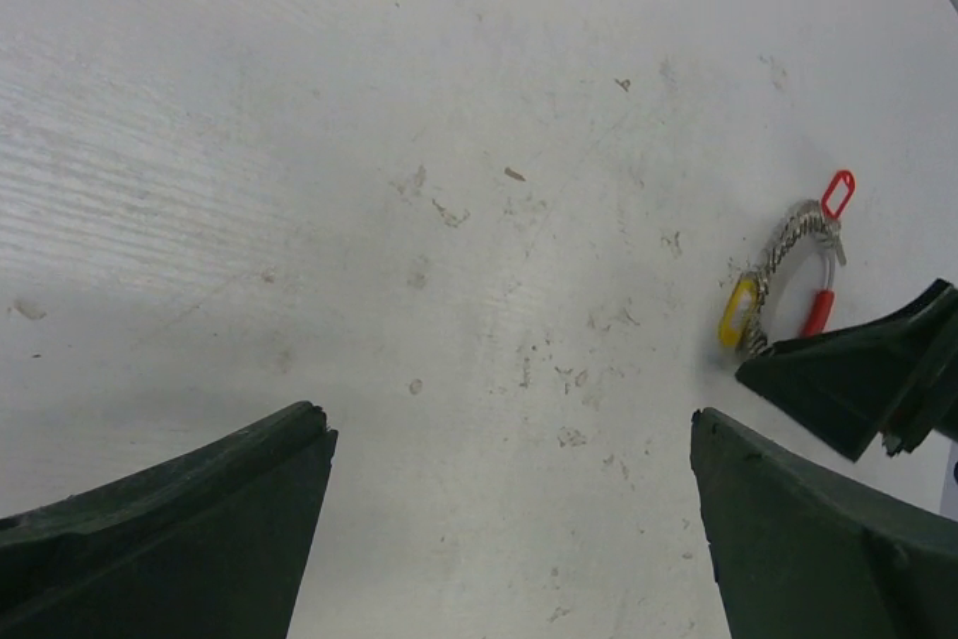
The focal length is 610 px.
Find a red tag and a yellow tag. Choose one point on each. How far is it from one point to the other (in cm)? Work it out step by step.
Red tag: at (841, 190), depth ≈ 49.2 cm
Yellow tag: at (741, 303), depth ≈ 41.6 cm
Gap across the image ≈ 14.6 cm
Depth gap = 49.2 - 41.6 = 7.6 cm
Total distance = sqrt(gap across the image^2 + depth gap^2) = sqrt(14.6^2 + 7.6^2) = 16.5 cm
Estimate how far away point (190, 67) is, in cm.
20.2
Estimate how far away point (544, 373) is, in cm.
31.4
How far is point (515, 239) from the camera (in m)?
0.294
